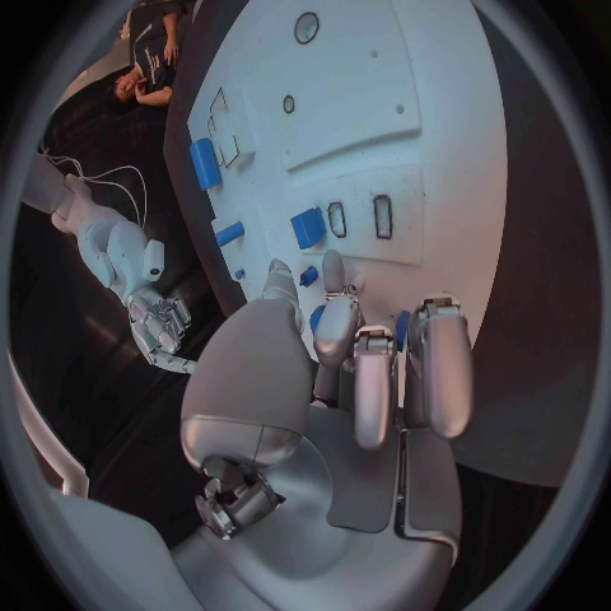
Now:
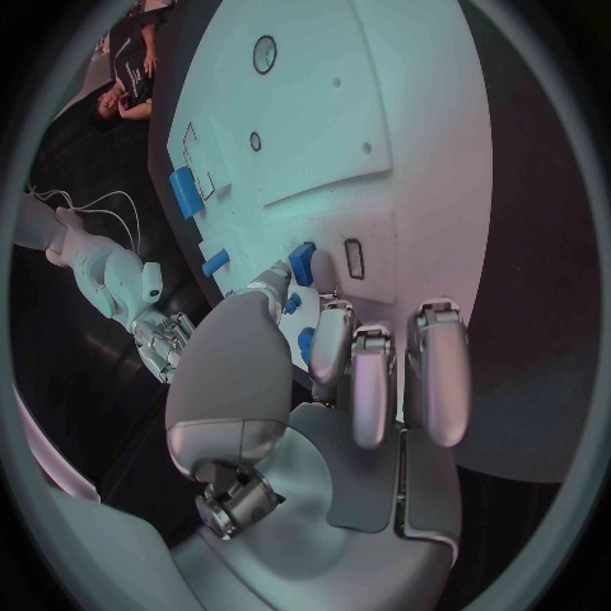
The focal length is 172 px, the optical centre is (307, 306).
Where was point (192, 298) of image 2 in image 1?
[196, 291]
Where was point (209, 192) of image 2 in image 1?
[232, 158]
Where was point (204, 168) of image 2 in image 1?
[229, 133]
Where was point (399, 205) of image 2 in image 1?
[427, 164]
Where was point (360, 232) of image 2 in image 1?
[391, 188]
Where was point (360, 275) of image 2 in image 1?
[388, 234]
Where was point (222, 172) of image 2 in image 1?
[247, 139]
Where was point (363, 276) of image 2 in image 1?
[390, 236]
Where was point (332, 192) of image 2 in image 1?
[363, 153]
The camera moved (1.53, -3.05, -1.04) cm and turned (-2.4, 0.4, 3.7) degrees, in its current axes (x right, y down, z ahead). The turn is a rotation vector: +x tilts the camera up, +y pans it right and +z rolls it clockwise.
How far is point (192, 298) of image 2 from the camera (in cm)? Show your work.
In image 1: (196, 291)
Lens distortion: too large to triangulate
Estimated depth ≈ 95.7 cm
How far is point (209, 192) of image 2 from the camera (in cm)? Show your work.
In image 1: (232, 158)
Lens distortion: too large to triangulate
Estimated depth ≈ 15.0 cm
